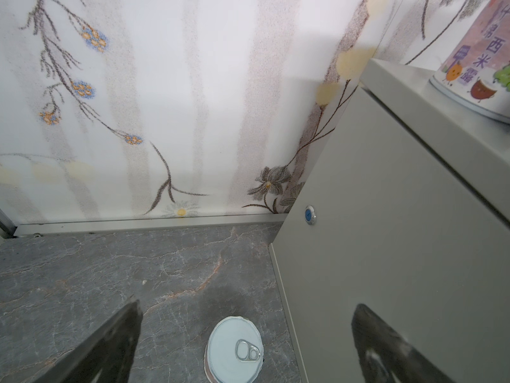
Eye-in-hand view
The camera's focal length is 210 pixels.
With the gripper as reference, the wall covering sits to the left.
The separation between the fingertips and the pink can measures 217 mm.
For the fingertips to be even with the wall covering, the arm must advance 251 mm.
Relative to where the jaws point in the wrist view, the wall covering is 47 mm up.
